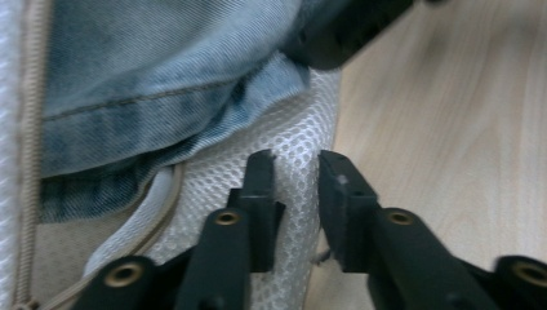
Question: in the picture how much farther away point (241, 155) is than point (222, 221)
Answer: 3.5 centimeters

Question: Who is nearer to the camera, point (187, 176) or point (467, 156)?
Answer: point (187, 176)

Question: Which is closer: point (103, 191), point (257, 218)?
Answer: point (257, 218)

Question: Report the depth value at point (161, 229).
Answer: 9.3 centimeters

